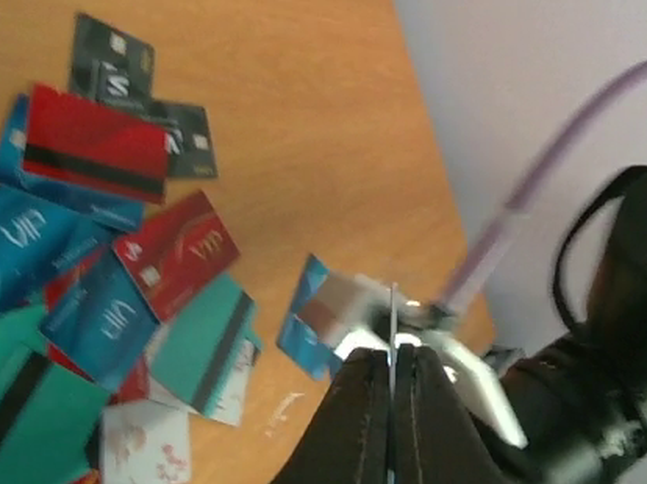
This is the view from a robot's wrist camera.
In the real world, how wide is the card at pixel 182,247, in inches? 2.1 inches
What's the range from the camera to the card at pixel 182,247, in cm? 37.9 centimeters
